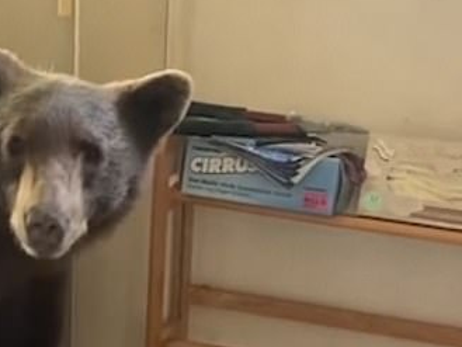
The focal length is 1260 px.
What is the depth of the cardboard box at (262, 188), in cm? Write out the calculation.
Opposite edges: (181, 163), (359, 184)
Actual size ≈ 28.0 cm
Apparent size = √((359 − 181)² + (184 − 163)²) = 179 px
Distance = focal length × actual size ÷ apparent size = 1260 × 28.0 ÷ 179 = 197.1 cm
